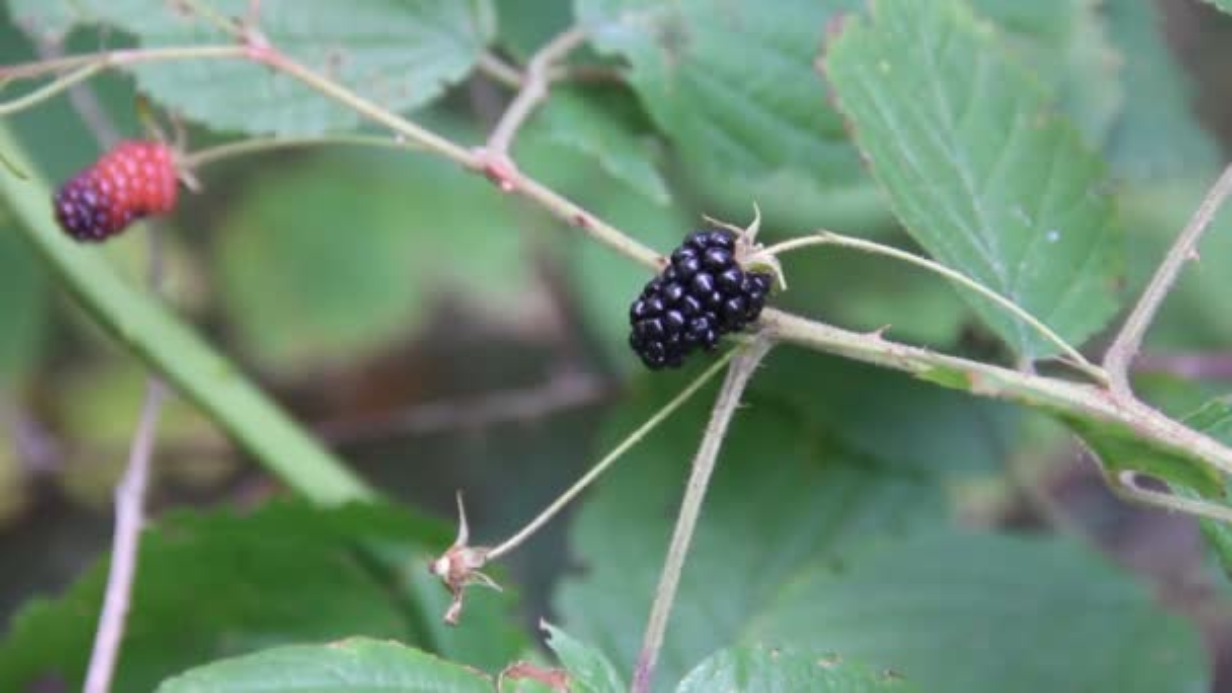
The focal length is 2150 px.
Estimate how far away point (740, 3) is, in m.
0.396
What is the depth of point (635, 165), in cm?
38.1
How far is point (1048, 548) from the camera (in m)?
0.439
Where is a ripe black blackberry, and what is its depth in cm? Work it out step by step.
Pixel: (696, 300)
Edge pixels: (637, 353), (738, 262)
Apparent size = sqrt((738 - 637)**2 + (353 - 262)**2) = 136 px
Physical size ~ 1.9 cm
Depth = focal length * physical size / apparent size = 2150 * 1.9 / 136 = 30.0 cm
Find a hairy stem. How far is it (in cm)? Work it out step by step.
Pixel: (608, 458)
Edge pixels: (489, 560), (734, 353)
Apparent size = sqrt((734 - 489)**2 + (560 - 353)**2) = 321 px
Physical size ~ 4.5 cm
Depth = focal length * physical size / apparent size = 2150 * 4.5 / 321 = 30.1 cm
